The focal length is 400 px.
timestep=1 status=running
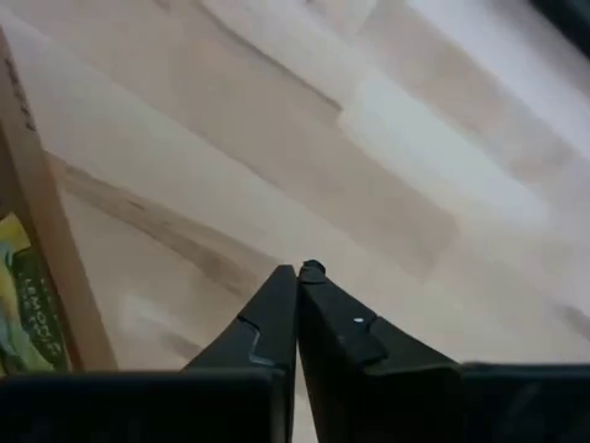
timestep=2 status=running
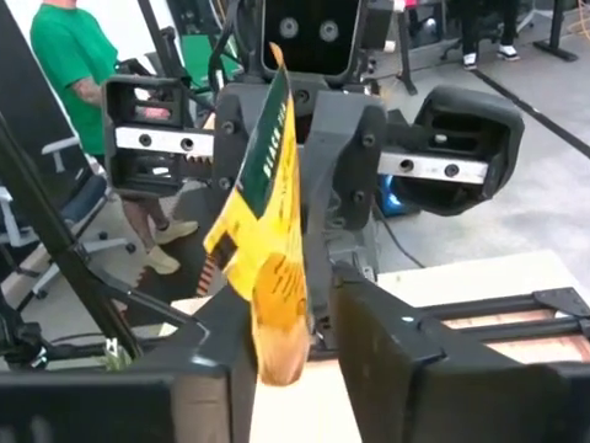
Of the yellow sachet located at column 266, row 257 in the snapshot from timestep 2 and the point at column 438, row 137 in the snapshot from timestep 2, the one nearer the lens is the yellow sachet located at column 266, row 257 in the snapshot from timestep 2.
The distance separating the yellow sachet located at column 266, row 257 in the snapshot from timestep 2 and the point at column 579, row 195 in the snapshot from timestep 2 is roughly 106 inches.
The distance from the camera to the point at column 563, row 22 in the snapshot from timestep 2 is 186 inches.
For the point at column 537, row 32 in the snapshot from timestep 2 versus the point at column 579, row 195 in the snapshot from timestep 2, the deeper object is the point at column 537, row 32 in the snapshot from timestep 2.
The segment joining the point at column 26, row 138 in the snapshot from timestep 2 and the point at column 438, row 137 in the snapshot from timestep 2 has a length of 120 inches.
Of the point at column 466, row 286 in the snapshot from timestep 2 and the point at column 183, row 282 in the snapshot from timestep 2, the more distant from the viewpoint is the point at column 183, row 282 in the snapshot from timestep 2.
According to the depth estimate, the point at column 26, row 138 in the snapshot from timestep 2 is 100 inches from the camera.
